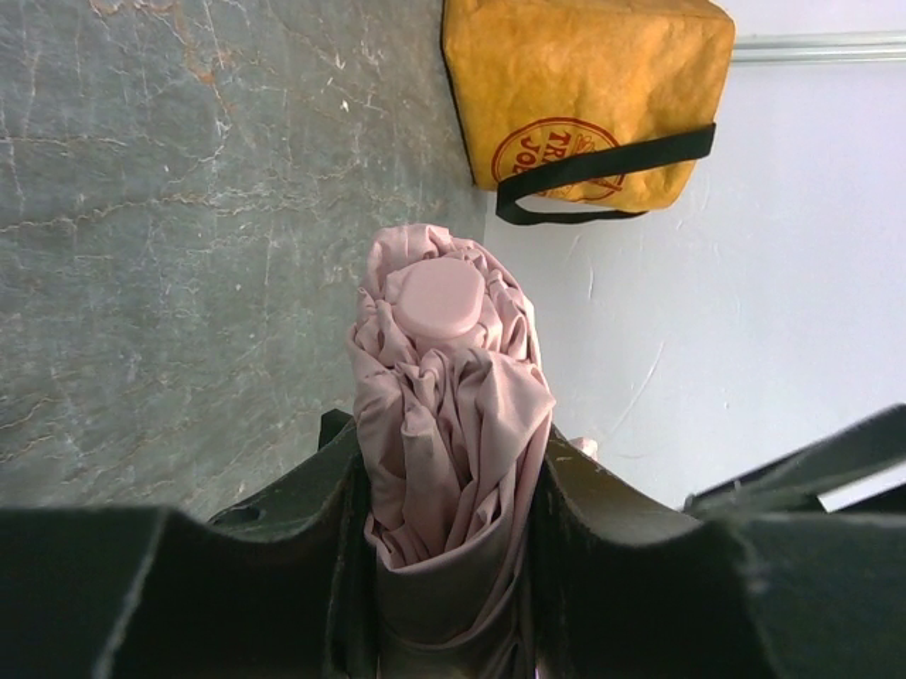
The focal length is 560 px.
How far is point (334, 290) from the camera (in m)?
0.350
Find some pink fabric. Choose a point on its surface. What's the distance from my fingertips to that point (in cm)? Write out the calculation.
Where the fingertips would meet: at (453, 414), depth ≈ 14.9 cm
Pink fabric: at (450, 410), depth ≈ 9.0 cm
Ahead = object depth - fingertip depth = 9.0 - 14.9 = -5.9 cm
Right of the fingertips ≈ 0.0 cm
Down from the fingertips ≈ -0.8 cm
Distance = √(ahead² + right² + down²) = √((-5.9)² + 0.0² + (-0.8)²) = 6.0 cm
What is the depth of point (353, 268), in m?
0.375
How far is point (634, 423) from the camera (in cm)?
81.1
